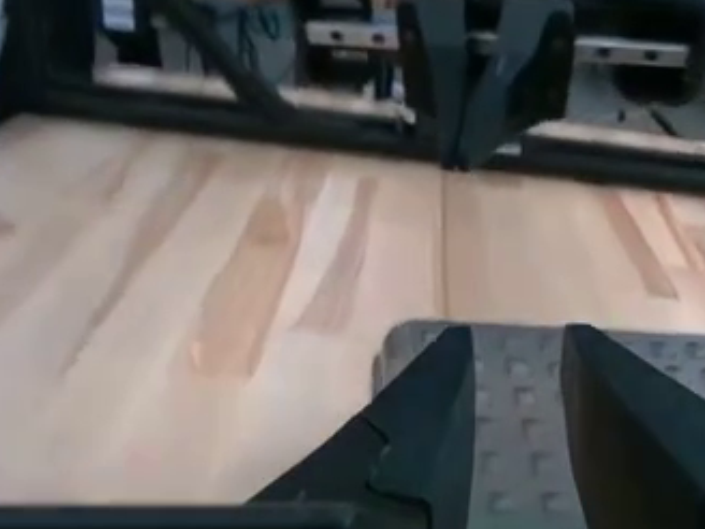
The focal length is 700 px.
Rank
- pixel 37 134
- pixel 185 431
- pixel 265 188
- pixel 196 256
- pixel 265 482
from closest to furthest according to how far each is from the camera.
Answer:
1. pixel 265 482
2. pixel 185 431
3. pixel 196 256
4. pixel 265 188
5. pixel 37 134

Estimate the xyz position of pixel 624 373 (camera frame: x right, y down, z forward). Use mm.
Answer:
(34, 14, 84)

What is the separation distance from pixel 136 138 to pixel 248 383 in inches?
13.85

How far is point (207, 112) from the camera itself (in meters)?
0.66

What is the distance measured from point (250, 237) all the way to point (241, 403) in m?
0.17

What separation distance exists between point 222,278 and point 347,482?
392 mm

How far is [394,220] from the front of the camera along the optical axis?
534mm

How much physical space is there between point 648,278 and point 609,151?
0.722 feet

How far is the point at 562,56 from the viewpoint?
276 mm

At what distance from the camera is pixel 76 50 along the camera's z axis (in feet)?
2.26

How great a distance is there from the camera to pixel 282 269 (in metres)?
0.46

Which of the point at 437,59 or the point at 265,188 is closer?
the point at 437,59

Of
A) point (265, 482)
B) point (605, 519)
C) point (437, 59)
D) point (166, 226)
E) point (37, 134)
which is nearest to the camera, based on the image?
point (605, 519)

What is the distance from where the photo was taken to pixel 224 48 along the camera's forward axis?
627mm

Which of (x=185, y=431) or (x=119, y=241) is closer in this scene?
(x=185, y=431)

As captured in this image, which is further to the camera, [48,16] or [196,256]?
[48,16]

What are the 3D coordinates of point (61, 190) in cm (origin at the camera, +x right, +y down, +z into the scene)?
(-20.5, -5.4, 53.8)

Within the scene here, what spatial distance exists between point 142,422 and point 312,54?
183mm

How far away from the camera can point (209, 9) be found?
167.1 cm

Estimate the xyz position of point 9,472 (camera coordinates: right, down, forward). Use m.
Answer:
(-0.134, 0.082, 0.305)

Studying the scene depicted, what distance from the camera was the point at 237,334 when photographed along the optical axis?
39.7 centimetres

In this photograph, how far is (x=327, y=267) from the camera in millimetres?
465

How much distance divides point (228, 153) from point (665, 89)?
41.6cm
